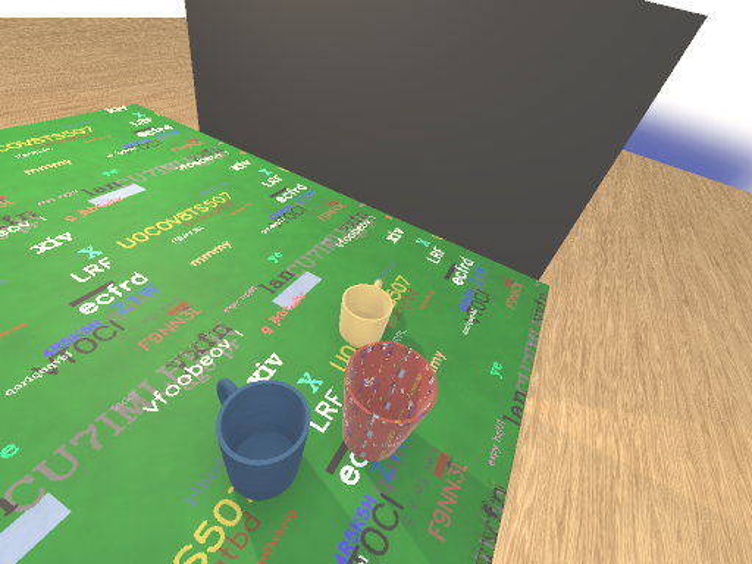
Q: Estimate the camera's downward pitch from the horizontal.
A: Approx. 40 degrees.
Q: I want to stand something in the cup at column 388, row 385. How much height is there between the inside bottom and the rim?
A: Approx. 106 mm.
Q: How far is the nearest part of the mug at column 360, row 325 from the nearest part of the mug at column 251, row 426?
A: Approx. 147 mm.
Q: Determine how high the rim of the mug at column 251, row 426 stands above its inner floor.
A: Approx. 87 mm.
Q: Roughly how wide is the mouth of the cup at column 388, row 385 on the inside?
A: Approx. 86 mm.
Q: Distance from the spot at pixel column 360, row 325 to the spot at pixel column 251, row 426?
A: Approx. 177 mm.
